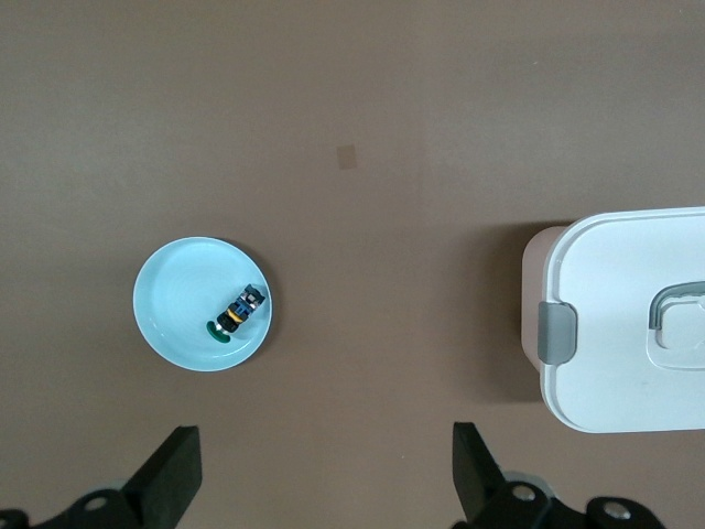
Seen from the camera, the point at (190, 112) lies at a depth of 0.546 metres.
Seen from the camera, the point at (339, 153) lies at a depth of 0.555 metres.
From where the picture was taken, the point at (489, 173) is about 0.559 metres away.
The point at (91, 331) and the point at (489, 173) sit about 0.588 metres from each other.
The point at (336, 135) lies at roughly 0.551 metres from the camera.
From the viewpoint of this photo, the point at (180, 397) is 0.613 metres away.
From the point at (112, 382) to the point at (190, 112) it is 0.394 metres.
